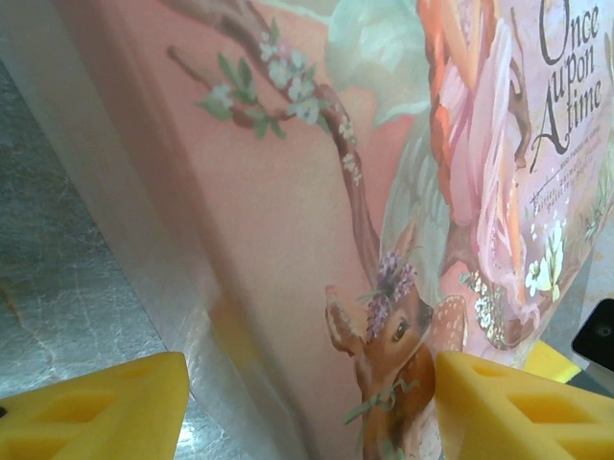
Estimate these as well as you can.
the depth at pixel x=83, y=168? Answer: ~10.8 cm.
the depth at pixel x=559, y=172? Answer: ~13.1 cm.
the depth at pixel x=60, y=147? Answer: ~10.5 cm.
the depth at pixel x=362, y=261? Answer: ~7.1 cm.
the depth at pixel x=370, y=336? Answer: ~7.6 cm.
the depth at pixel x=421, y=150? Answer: ~7.8 cm.
